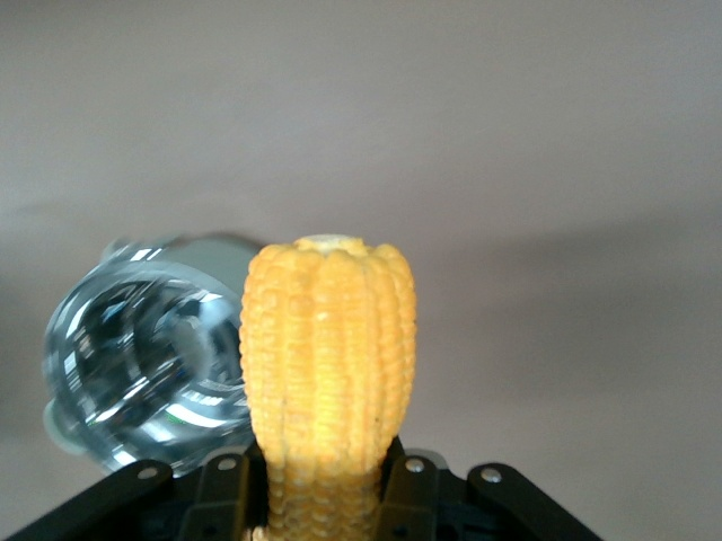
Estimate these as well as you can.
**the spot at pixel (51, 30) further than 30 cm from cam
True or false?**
true

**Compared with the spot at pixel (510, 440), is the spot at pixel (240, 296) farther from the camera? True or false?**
false

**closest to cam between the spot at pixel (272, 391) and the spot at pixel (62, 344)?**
It's the spot at pixel (272, 391).

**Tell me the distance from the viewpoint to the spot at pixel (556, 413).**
The spot at pixel (556, 413) sits about 48.1 cm away.

